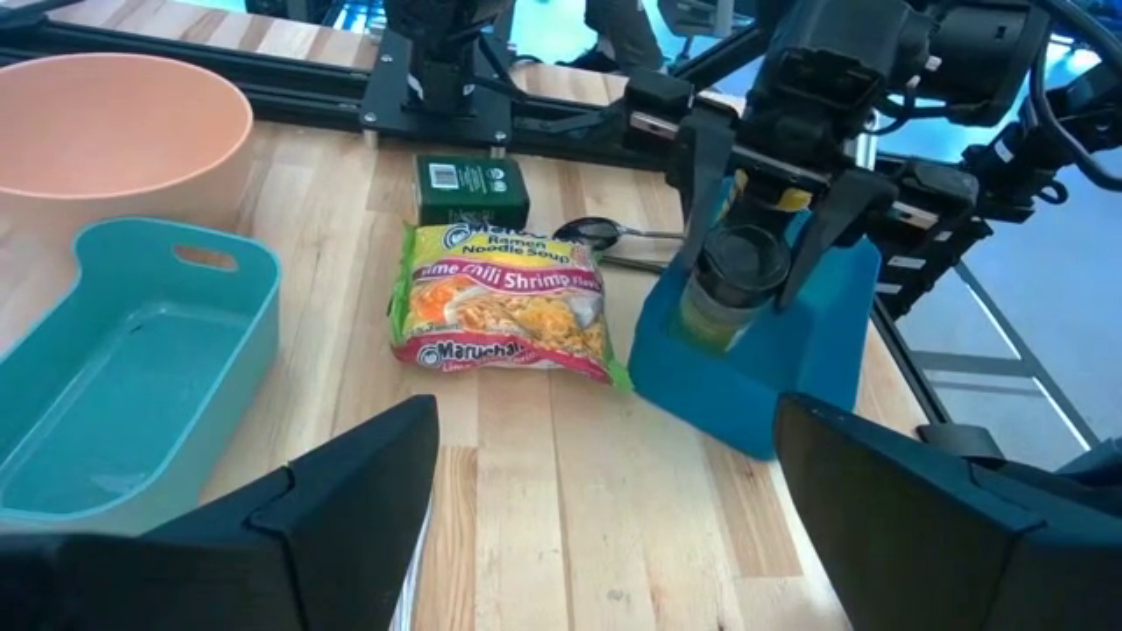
proximity winner the lid seen at column 745, row 263 vs the lime chili shrimp ramen packet seen at column 504, row 314 - the lid
point-to-point distance the small green box seen at column 468, row 179–the lid seen at column 745, row 263 - 0.23m
the small green box seen at column 468, row 179 camera range - 0.43m
width across the lime chili shrimp ramen packet seen at column 504, row 314 - 0.13m
